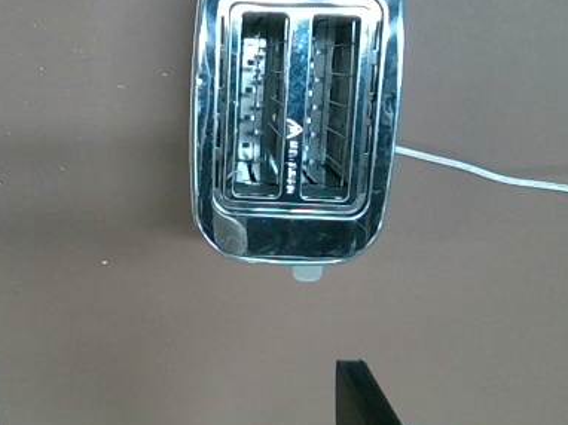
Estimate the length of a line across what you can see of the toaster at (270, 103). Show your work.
Real size ≈ 15.3 cm
Edge pixels: (192, 99), (397, 111)
Size in the image = √((397 - 192)² + (111 - 99)²) = 205 px
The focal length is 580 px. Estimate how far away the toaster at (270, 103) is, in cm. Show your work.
Depth = focal length · real size / size in the image = 580 · 15.3 / 205 = 43.3 cm
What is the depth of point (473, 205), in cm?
61.7
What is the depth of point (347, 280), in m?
0.638
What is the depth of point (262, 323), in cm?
64.9
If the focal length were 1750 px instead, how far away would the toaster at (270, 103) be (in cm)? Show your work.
Depth = focal length · real size / size in the image = 1750 · 15.3 / 205 = 130.6 cm
